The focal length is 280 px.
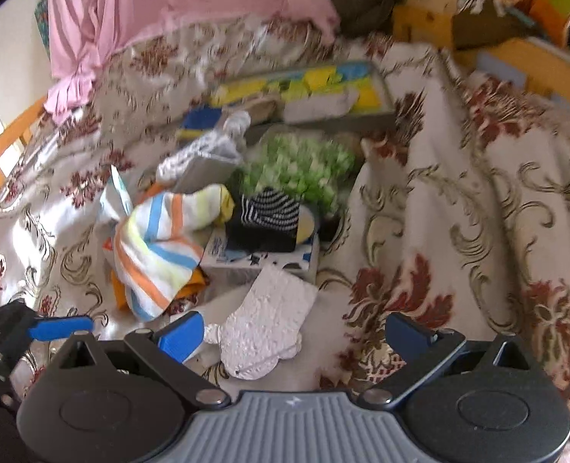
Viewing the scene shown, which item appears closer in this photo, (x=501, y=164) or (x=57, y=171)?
(x=501, y=164)

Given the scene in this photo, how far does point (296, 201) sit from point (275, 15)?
71.5 cm

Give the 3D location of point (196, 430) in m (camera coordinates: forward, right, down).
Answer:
(0.042, -0.017, 0.037)

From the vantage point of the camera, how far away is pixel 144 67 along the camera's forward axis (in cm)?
60.6

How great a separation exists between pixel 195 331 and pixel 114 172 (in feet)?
0.858

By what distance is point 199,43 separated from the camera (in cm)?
61.8

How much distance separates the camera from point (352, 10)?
1.945 feet

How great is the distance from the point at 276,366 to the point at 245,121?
0.845 ft

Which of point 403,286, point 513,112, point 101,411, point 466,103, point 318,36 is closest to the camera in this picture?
point 101,411

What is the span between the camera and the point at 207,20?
63.8 cm

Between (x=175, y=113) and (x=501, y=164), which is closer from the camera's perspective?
(x=501, y=164)

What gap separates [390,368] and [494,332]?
0.102m

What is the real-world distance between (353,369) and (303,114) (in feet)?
1.203

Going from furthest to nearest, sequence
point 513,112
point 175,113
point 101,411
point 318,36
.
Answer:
point 318,36
point 175,113
point 513,112
point 101,411

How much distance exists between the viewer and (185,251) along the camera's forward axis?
0.259 m

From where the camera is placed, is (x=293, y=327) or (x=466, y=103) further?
(x=466, y=103)

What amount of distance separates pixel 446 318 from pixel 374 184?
17.3 centimetres

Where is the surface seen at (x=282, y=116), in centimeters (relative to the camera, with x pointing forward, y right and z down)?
(42.9, -0.5, -18.5)

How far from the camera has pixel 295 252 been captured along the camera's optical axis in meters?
0.257

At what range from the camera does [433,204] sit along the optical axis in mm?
244

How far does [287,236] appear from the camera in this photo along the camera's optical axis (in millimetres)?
255

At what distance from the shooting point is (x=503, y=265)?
205 mm

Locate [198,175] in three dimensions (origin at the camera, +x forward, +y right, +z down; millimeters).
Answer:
(273, -87, -57)
